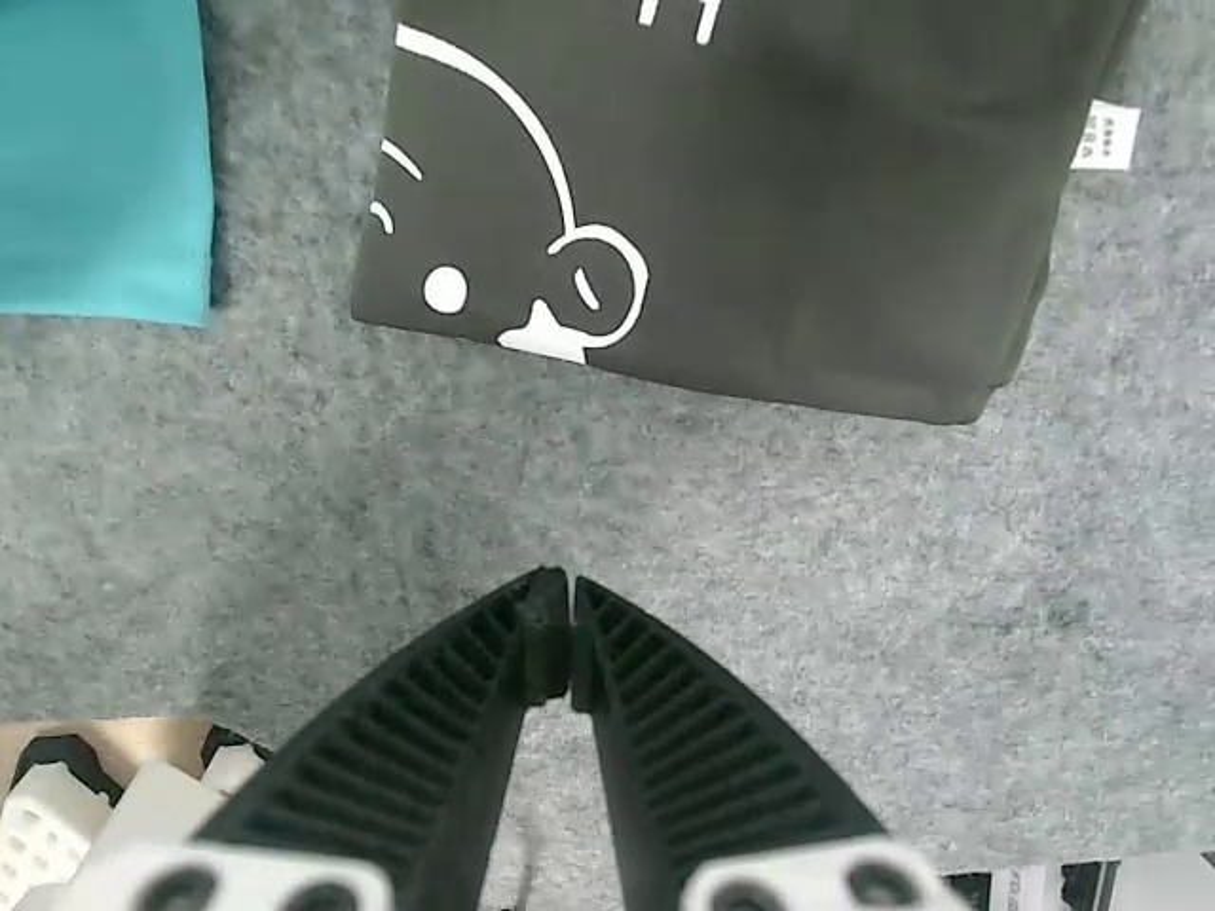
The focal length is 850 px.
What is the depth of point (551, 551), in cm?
24.7
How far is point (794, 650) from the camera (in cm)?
26.6
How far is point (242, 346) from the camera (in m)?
0.222
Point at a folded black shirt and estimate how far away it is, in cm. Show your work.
Position in the image: (760, 192)
Opposite edges: (385, 132), (1055, 214)
Size in the image = √((1055 - 385)² + (214 - 132)²) = 675 px
Actual size ≈ 15.3 cm
Distance from the camera = focal length · actual size / size in the image = 850 · 15.3 / 675 = 19.3 cm
